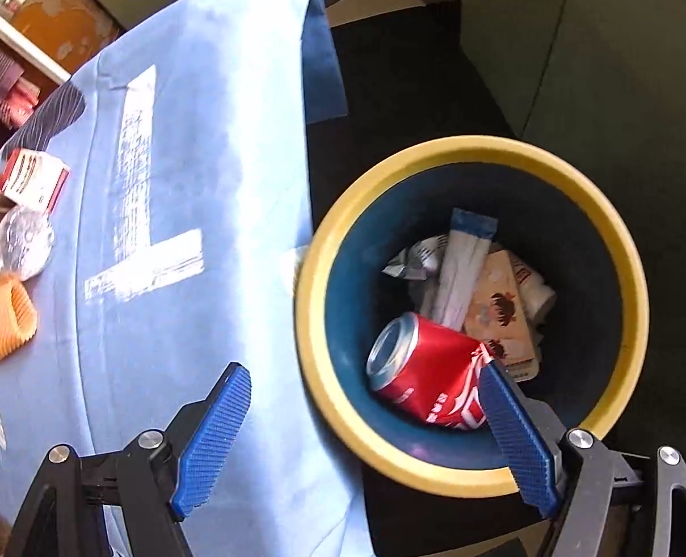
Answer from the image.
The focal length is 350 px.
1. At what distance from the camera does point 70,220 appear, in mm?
Around 230 mm
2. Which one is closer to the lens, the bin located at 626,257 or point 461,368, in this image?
The bin located at 626,257
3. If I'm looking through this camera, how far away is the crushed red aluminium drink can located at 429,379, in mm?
Around 239 mm
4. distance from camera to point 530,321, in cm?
Around 27.8 cm
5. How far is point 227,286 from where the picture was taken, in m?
Around 0.180 m
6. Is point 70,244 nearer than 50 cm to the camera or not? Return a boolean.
True
